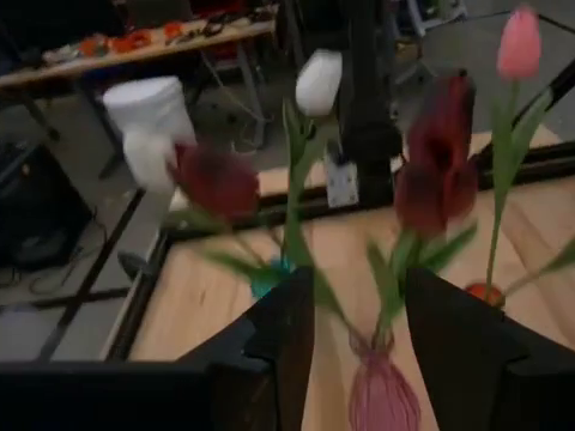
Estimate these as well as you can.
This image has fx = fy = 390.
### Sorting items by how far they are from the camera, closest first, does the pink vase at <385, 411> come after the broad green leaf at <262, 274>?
yes

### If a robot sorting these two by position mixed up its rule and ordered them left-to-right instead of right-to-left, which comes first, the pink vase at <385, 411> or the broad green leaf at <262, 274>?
the broad green leaf

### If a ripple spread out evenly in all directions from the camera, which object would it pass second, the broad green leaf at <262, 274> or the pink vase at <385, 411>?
the pink vase

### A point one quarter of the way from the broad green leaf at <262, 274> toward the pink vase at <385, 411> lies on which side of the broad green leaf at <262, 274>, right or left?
right

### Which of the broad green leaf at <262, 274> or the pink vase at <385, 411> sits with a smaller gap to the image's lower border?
the pink vase

